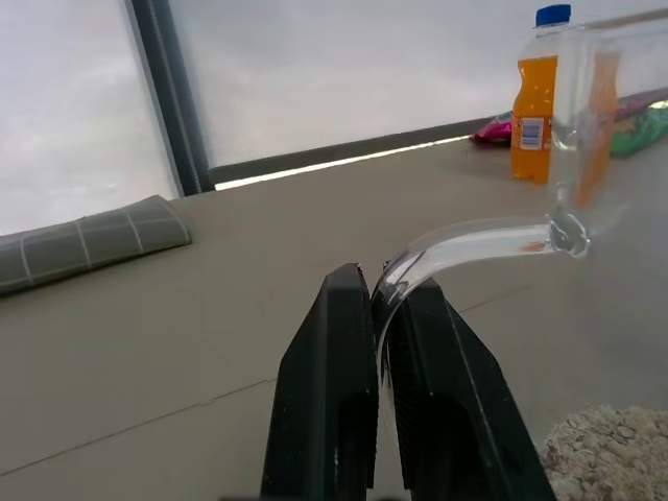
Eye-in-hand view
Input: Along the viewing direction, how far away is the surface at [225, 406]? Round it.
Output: 7 in
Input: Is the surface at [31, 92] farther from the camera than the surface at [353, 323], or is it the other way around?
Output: The surface at [31, 92]
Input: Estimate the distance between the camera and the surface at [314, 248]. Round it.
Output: 13 in
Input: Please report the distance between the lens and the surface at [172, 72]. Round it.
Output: 24 in
